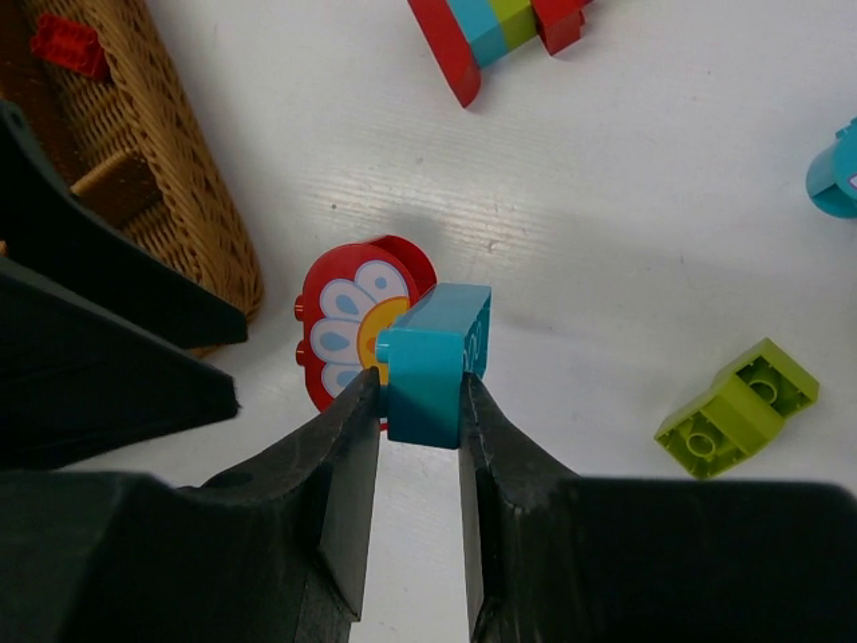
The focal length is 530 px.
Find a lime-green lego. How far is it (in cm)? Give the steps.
Pixel: (737, 409)
Edge pixels: (680, 463), (795, 362)
Apparent span = √((795 − 680)² + (463 − 362)²) = 153 px
True span ≈ 7.2 cm
Distance = focal length × true span / apparent span = 530 × 7.2 / 153 = 24.9 cm
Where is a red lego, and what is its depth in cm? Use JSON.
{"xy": [67, 46], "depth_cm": 37.3}
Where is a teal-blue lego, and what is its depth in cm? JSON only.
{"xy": [435, 363], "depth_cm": 13.4}
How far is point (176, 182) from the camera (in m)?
0.30
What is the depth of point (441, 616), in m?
0.32
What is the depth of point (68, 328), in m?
0.13
